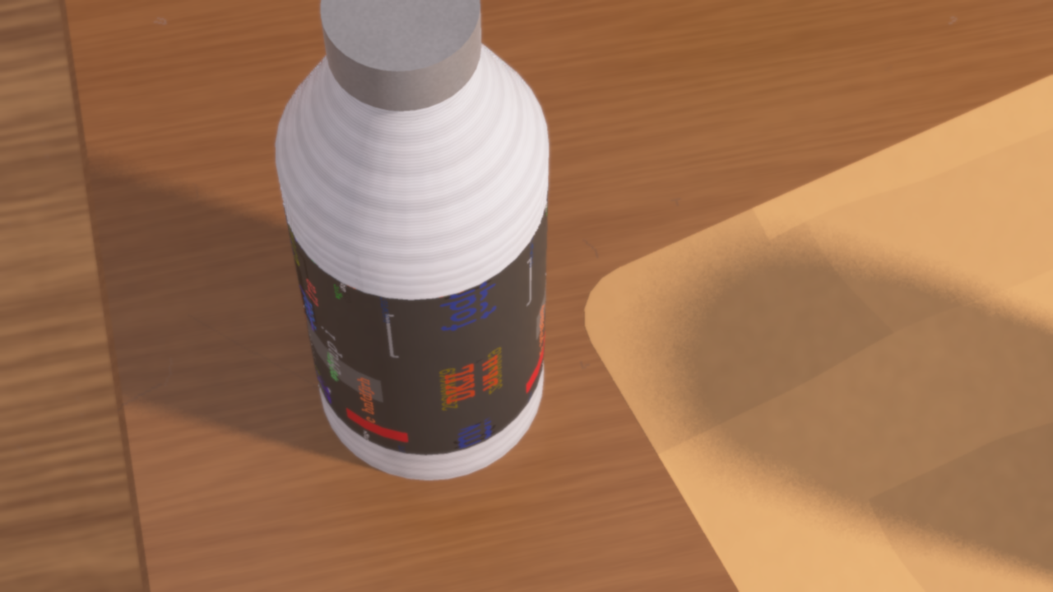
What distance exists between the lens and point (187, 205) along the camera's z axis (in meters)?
0.540

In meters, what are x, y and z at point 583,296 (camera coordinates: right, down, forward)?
(0.015, 0.000, 0.527)

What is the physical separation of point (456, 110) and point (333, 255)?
0.044 meters

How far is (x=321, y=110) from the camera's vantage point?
0.400 m

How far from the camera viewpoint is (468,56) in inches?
14.99

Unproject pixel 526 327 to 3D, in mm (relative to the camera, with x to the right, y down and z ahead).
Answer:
(0, 7, 459)

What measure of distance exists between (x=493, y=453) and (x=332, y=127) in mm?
128

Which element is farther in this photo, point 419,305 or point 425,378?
point 425,378

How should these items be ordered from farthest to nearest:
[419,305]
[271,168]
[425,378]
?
[271,168] → [425,378] → [419,305]

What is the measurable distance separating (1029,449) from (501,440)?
132 millimetres

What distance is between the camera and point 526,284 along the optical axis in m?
0.441

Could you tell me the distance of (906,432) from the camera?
0.508 meters

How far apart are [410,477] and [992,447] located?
14.5 cm

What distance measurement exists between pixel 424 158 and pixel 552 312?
5.38 inches

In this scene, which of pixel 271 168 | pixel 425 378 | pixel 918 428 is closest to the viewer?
pixel 425 378

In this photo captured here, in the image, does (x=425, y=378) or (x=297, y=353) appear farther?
(x=297, y=353)

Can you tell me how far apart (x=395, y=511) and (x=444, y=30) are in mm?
159

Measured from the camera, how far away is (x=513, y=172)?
408mm

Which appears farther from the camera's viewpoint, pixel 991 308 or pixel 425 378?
pixel 991 308

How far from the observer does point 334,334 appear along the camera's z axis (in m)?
0.449

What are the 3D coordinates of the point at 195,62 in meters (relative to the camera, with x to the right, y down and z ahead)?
(-0.092, -0.065, 0.562)

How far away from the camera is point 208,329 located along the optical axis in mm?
522

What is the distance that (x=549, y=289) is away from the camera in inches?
20.77
